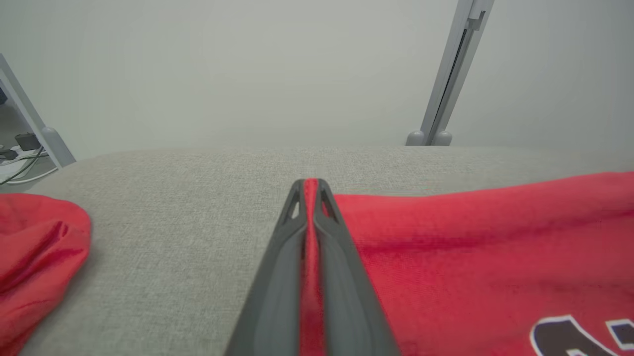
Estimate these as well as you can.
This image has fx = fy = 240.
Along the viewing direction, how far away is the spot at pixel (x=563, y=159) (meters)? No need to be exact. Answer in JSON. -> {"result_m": 0.28}
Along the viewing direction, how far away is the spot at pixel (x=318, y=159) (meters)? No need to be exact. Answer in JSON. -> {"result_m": 0.29}
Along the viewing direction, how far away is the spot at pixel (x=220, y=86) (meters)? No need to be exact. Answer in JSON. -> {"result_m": 0.54}
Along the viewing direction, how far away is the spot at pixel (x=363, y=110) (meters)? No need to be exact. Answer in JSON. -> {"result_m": 0.57}
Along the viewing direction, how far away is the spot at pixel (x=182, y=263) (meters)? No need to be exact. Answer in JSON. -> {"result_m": 0.17}
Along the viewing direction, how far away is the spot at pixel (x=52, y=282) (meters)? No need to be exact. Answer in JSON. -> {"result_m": 0.14}
